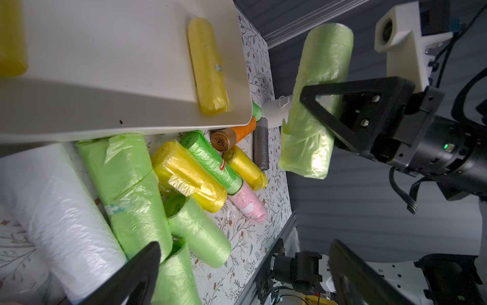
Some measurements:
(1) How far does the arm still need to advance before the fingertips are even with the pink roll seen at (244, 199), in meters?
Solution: 0.214 meters
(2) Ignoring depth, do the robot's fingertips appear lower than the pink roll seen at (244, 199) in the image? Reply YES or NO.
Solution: YES
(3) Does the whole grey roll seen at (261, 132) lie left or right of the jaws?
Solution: Right
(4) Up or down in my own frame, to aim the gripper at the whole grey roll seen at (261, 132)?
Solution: Down
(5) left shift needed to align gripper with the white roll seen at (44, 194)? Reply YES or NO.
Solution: YES
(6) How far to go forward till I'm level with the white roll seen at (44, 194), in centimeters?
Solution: 3.6 centimeters
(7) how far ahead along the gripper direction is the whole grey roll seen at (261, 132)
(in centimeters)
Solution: 40.7 centimeters
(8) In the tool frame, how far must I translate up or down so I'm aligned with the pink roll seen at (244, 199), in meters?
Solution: Down by 0.155 meters
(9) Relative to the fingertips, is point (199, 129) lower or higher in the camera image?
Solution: Higher
